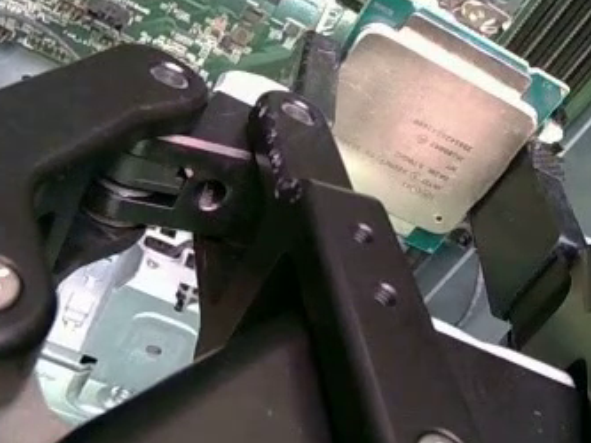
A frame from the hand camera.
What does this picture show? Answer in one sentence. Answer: A close-up view shows black gripper parts in front of a computer processor with a metal lid and green circuit boards.
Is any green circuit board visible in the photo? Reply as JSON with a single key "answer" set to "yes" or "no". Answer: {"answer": "yes"}
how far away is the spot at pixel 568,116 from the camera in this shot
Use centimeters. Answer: I'd estimate 28.7 centimetres.
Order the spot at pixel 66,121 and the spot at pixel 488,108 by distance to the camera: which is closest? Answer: The spot at pixel 66,121 is closer to the camera.
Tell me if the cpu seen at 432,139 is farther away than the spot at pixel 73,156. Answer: Yes.
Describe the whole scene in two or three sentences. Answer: Black mechanical gripper linkages with screws and pivots fill much of the foreground. Behind them at the upper right is a processor with a silvery metal lid, printed text and green edges. Green circuit board areas and other electronic hardware can be seen around it.
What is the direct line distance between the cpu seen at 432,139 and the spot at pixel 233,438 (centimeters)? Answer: approx 9.3 centimetres
